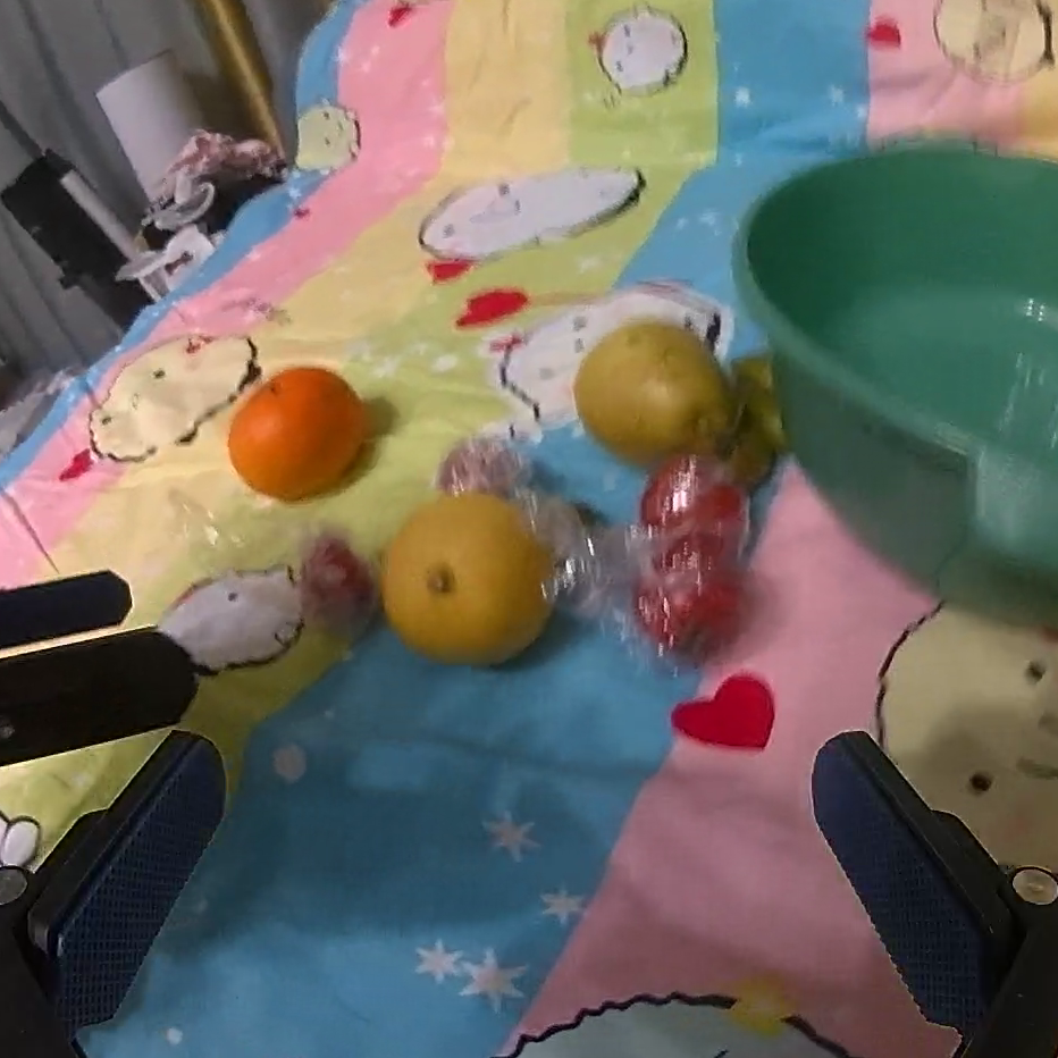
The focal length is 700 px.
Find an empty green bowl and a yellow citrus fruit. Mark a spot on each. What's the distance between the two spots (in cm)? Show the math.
Empty green bowl: pixel (1038, 376), depth ~ 22.1 cm
Yellow citrus fruit: pixel (467, 578), depth ~ 18.6 cm
Gap in the image plane ~ 23.6 cm
Depth gap = 22.1 - 18.6 = 3.5 cm
Straight-line distance = sqrt(gap in the image plane**2 + depth gap**2) = sqrt(23.6**2 + 3.5**2) = 23.9 cm
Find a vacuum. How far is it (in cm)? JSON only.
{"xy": [61, 189], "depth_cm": 105.9}
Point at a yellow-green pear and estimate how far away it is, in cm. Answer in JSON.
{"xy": [648, 387], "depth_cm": 21.8}
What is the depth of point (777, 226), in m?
0.222
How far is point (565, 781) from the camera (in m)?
0.178
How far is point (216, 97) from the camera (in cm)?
105.7
